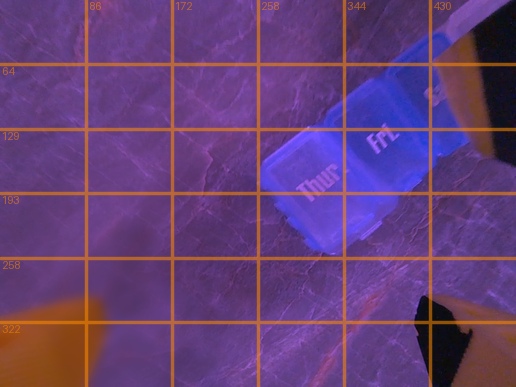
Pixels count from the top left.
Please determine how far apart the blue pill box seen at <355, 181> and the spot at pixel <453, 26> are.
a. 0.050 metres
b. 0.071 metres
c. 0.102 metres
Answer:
b.
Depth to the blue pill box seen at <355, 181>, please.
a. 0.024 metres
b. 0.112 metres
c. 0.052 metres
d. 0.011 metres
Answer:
b.
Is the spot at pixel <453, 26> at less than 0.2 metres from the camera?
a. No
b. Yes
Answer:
b.
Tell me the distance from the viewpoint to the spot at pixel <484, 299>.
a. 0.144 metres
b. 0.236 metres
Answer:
a.
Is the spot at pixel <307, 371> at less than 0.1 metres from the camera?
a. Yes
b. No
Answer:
b.
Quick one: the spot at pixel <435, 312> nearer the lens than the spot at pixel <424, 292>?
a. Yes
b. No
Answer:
a.
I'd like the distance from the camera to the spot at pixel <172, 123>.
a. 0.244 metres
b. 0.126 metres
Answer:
b.
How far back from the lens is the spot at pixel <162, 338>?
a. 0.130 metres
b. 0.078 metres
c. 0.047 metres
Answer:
a.
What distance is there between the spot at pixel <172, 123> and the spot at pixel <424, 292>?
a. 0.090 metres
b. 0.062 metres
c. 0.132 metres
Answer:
c.
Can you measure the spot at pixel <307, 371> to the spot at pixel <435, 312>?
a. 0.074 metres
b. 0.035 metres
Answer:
a.
